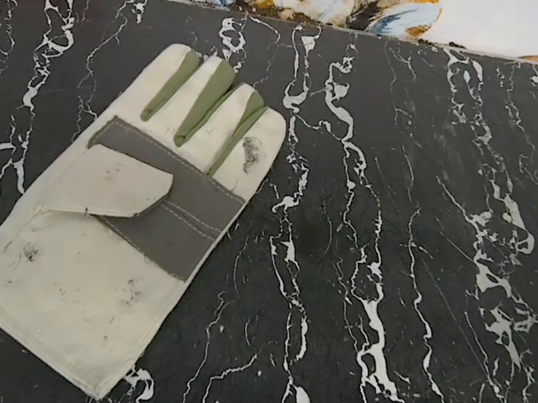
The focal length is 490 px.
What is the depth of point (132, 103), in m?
0.398
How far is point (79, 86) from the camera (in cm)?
40.7
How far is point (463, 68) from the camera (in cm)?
49.4
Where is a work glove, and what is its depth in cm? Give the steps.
Pixel: (81, 274)
Opposite edges: (22, 343), (248, 87)
Size in the image = √((248 - 22)² + (343 - 87)²) = 341 px
Actual size ≈ 24.0 cm
Depth = focal length × actual size / size in the image = 490 × 24.0 / 341 = 34.5 cm
